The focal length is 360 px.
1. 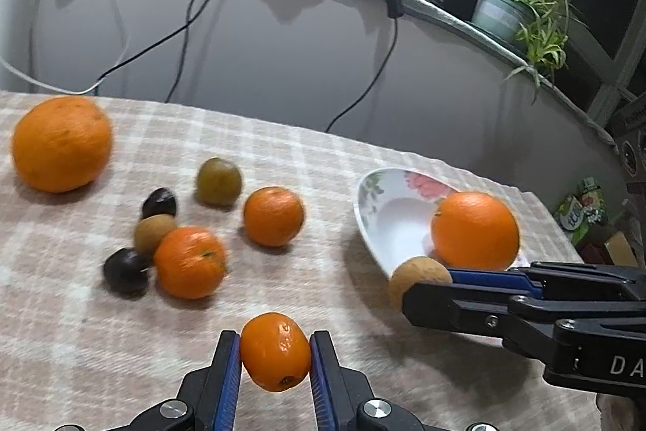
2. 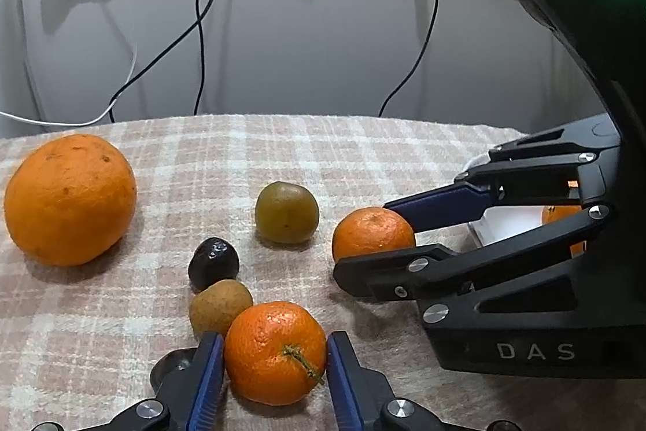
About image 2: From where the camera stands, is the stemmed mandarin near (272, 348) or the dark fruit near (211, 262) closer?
Pretty sure it's the stemmed mandarin.
